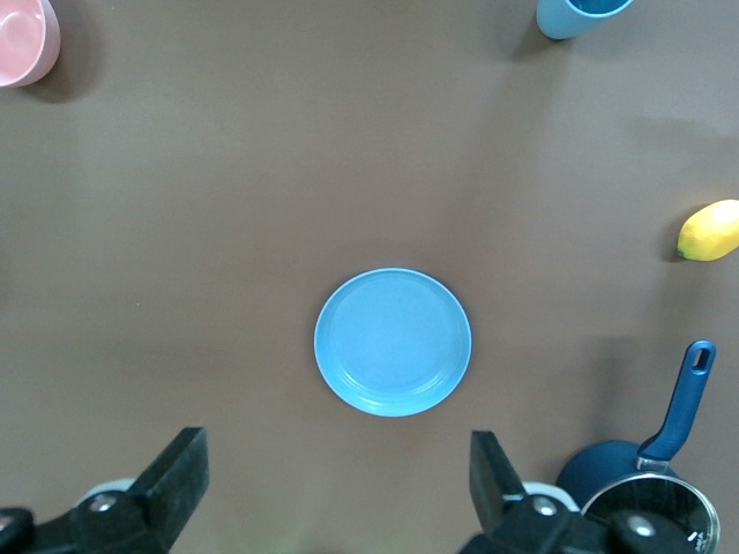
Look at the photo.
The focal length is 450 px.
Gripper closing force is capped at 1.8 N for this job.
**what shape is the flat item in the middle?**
round

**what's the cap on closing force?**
Closing force is capped at 1.8 N.

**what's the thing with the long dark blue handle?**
a small saucepan

**what's the real distance the spot @ (393, 342) to the spot at pixel (122, 98)**
roughly 45 centimetres

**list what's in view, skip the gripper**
blue plate, lemon, blue pan, blue cup, pink bowl or cup

